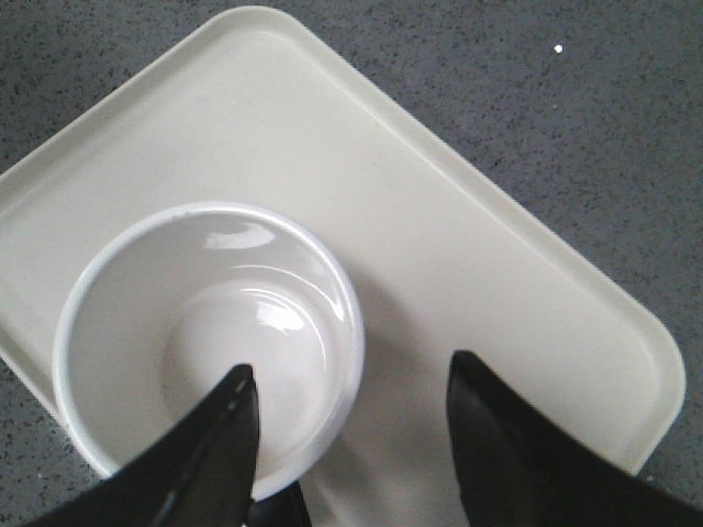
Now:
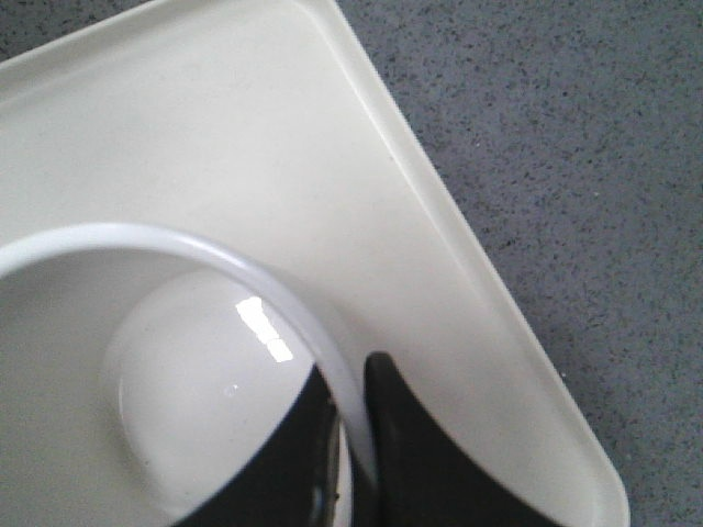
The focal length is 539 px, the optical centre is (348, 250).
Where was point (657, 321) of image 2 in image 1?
[644, 190]
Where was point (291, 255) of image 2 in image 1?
[321, 219]
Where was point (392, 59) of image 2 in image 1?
[355, 53]
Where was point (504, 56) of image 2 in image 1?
[443, 26]
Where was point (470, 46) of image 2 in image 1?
[413, 26]
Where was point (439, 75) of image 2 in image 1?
[396, 54]
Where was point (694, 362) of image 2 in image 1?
[690, 215]
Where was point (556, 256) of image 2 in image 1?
[539, 163]
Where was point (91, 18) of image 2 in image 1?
[113, 88]
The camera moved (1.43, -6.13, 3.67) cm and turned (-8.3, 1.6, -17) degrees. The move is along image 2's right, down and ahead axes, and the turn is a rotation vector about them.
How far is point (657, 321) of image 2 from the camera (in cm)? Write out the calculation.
In image 1: (644, 190)
Lens distortion: small
With the camera's turn undone = (644, 190) rotated by (8.3, -1.6, 17) degrees = (645, 200)
Parallax in y = 200 - 321 = -121 px
Pixels from centre = 200 - 250 = -50 px
Depth = (focal length * move down - pixels from centre * move ahead) / parallax = (539 * (-6.13) - (-50) * 3.67) / (-121) = (-3304.07 - (-183.5)) / (-121) = -3120.57 / (-121) = 25.8 cm
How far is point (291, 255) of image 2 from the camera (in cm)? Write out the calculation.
In image 1: (321, 219)
Lens distortion: small
With the camera's turn undone = (321, 219) rotated by (8.3, -1.6, 17) degrees = (328, 131)
Parallax in y = 131 - 255 = -124 px
Pixels from centre = 131 - 250 = -119 px
Depth = (focal length * move down - pixels from centre * move ahead) / parallax = (539 * (-6.13) - (-119) * 3.67) / (-124) = (-3304.07 - (-436.73)) / (-124) = -2867.34 / (-124) = 23.1 cm
